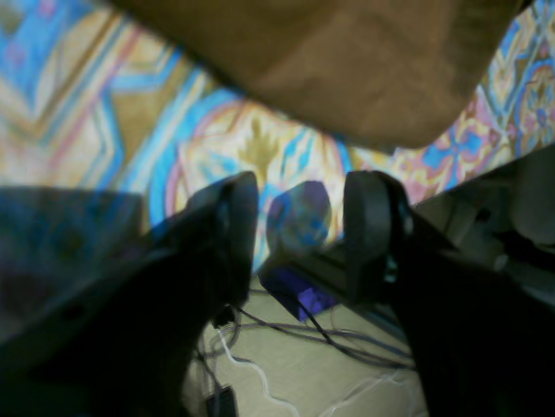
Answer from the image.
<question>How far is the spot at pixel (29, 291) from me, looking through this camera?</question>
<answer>about 3.5 in</answer>
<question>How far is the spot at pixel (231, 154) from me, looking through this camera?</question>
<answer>about 4.3 in</answer>
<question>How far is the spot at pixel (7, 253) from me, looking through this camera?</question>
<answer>about 3.4 in</answer>
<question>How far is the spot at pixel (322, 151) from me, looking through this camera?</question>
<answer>about 5.0 in</answer>
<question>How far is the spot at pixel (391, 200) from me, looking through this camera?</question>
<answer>about 3.3 in</answer>
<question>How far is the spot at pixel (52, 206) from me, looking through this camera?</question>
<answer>about 3.5 in</answer>
